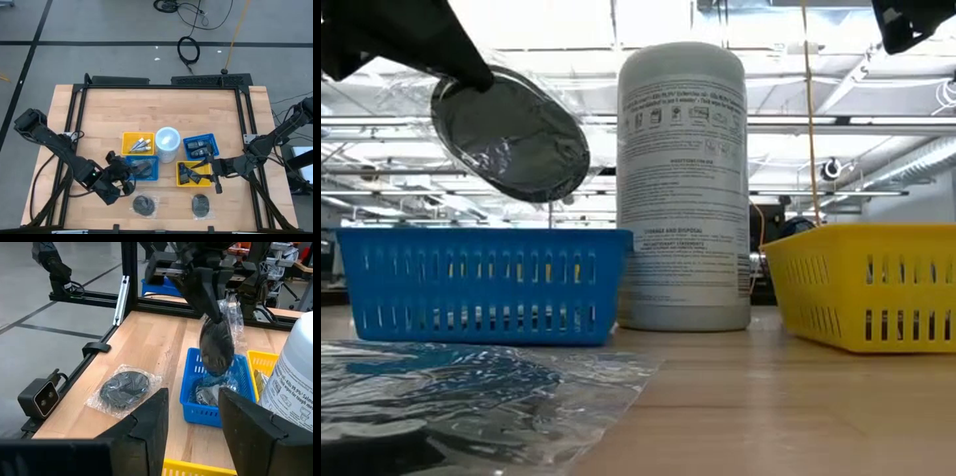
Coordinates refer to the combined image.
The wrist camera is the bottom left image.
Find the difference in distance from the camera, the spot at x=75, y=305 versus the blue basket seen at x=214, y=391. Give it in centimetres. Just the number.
246
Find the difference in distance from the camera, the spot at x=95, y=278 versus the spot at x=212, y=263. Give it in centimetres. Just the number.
322
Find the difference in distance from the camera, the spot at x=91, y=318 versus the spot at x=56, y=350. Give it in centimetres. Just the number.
52
